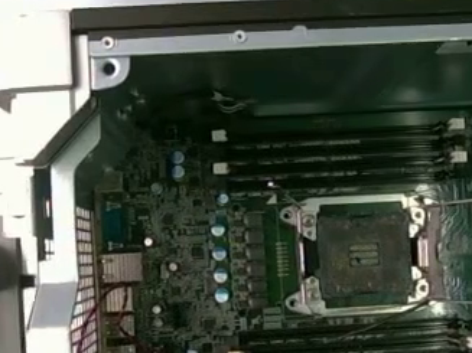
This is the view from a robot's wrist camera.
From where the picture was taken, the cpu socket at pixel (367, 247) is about 36 cm away.
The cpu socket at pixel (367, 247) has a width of 9 cm.
